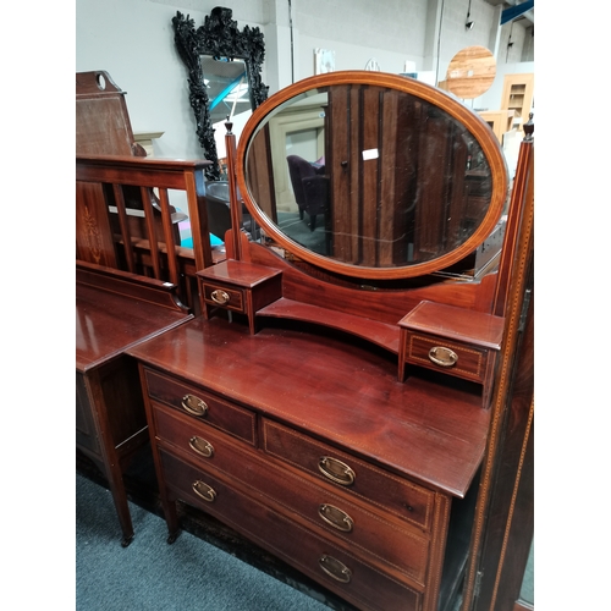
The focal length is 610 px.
### Is it more than 260 centimeters from the camera to the ornate black mirror frame at (216, 47)? Return a boolean.
True

### If you measured straight from the ornate black mirror frame at (216, 47) to the dressing table top at (334, 396) with a ruler, what would you get in cm? Tell me briefly.
About 361 centimeters.

### Need to know if the slatted wooden back panel at (148, 231) is further from the camera than point (407, 164). Return a boolean.
True

### What distance is the mirror glass at (373, 175) from the camera at in cm? Tell me briefly.
Around 163 centimeters.

